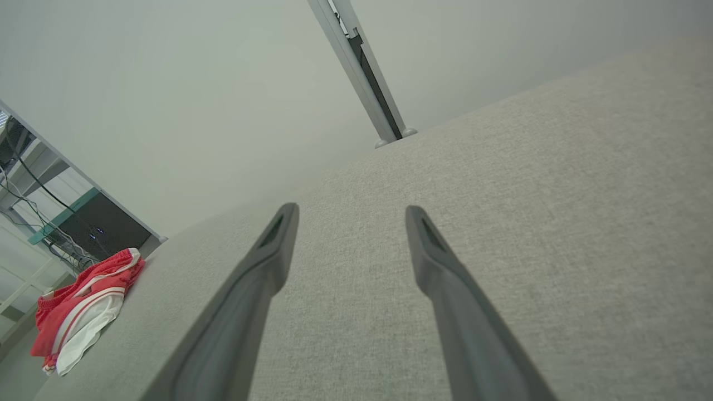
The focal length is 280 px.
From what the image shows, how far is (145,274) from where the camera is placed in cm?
49.9

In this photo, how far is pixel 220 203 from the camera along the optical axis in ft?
3.055

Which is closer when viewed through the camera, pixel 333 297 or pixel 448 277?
pixel 448 277

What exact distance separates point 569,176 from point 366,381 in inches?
7.93

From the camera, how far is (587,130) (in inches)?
8.91

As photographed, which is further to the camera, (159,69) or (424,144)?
(159,69)

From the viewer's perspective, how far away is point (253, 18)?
587 mm

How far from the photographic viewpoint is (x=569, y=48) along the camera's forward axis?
1.756 ft

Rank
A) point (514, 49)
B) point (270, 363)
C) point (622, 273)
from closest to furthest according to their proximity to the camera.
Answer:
point (622, 273) → point (270, 363) → point (514, 49)

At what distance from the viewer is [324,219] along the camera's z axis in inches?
12.55

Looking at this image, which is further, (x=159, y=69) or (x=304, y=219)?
(x=159, y=69)

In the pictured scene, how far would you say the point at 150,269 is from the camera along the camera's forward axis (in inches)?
19.93

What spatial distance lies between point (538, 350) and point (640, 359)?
4.0 cm

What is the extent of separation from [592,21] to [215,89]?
84.4cm

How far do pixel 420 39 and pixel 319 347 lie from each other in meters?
0.602

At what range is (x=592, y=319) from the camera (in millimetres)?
131

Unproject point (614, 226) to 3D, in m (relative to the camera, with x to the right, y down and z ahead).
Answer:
(0.155, 0.018, 0.157)

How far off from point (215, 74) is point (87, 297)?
1.763 feet

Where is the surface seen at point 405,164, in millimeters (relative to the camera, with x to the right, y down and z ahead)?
(61, -40, 329)

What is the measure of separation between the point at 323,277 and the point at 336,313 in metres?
0.042

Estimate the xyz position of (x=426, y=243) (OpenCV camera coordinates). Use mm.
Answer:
(23, 15, 86)

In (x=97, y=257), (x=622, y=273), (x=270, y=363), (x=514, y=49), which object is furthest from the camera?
(x=97, y=257)

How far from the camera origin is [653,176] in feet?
0.549
